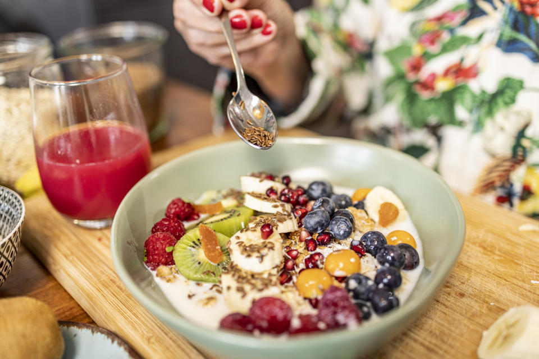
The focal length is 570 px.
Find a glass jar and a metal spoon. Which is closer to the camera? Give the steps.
Glass jar: at (136, 59), depth ≈ 51.2 cm
Metal spoon: at (247, 104), depth ≈ 38.7 cm
Comparison: 38.7 < 51.2
Answer: metal spoon
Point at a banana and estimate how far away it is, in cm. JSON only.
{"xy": [255, 250], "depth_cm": 31.0}
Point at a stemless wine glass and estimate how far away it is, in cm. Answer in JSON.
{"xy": [87, 136], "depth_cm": 35.9}
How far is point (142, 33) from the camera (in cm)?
56.8
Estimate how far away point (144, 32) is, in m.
0.567
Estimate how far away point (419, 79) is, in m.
0.473
